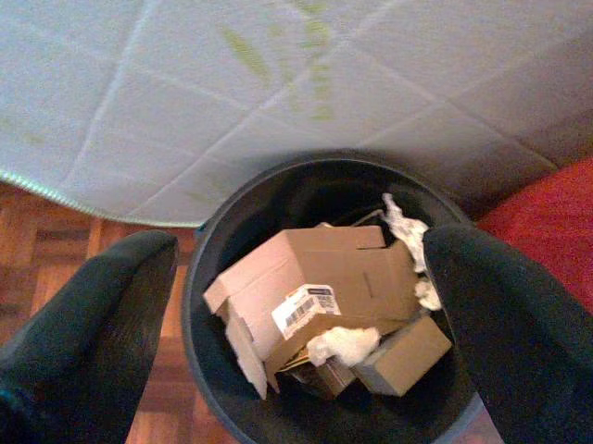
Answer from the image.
For the log: distance between point column 154, row 292 and the wad located at column 346, row 344? Roughly is fine. Answer in a sentence.
Answer:
The wad located at column 346, row 344 lies at a distance from point column 154, row 292 of about 416 millimeters.
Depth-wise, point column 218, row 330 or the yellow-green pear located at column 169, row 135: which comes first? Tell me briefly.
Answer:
I can't see the yellow-green pear here.
